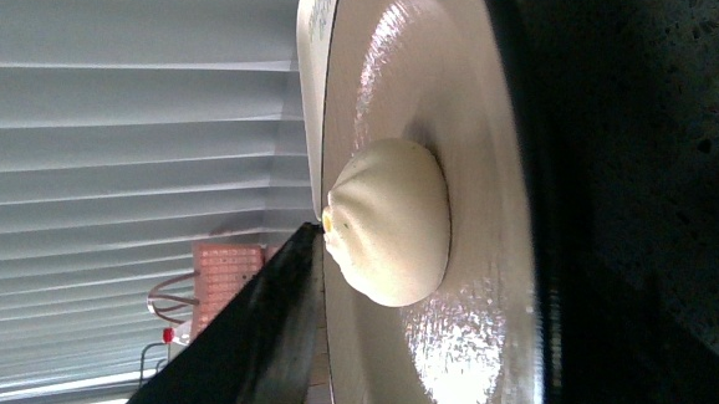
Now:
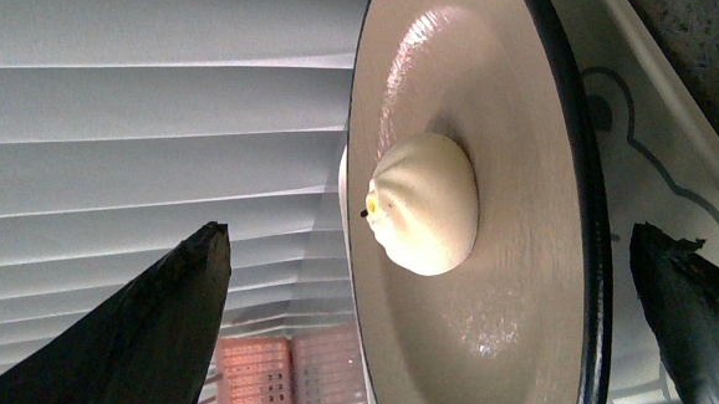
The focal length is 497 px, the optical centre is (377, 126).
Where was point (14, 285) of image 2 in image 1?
[5, 158]
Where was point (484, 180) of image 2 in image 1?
moved
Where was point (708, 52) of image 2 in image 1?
out of view
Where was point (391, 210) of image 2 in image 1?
moved
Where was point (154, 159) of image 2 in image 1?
[134, 20]
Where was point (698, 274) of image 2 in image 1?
on the gripper
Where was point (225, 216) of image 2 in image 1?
[200, 94]
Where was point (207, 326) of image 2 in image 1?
on the gripper
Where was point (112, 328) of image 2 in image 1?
on the gripper
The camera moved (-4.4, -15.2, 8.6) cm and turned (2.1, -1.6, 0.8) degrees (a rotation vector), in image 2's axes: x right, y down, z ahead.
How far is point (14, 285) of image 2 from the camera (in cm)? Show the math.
Same point in image 1: (5, 158)
Lens distortion: small
With the camera's turn undone = (5, 158) rotated by (-2.1, 1.6, -0.8) degrees = (26, 181)
Disparity in y = 181 − 285 = -104 px
Pixels from centre = 181 − 126 = 55 px
Depth = (focal length × move down − pixels from centre × move ahead) / disparity = (497 × (-15.2) − 55 × 8.6) / (-104) = (-7554.4 − 473) / (-104) = -8027.4 / (-104) = 77.2 cm
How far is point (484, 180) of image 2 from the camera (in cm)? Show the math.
Same point in image 1: it moved, so can't triangulate
Depth ≈ 18.5 cm
